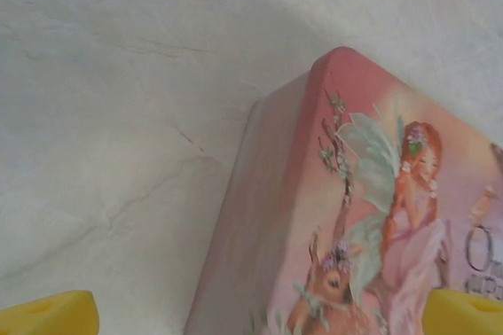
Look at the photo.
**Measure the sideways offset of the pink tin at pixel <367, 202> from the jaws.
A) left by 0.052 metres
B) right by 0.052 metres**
B

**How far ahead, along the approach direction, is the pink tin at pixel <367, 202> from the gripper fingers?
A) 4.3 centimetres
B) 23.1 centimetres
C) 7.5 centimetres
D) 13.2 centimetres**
C

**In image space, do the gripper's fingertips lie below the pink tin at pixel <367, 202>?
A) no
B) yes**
B

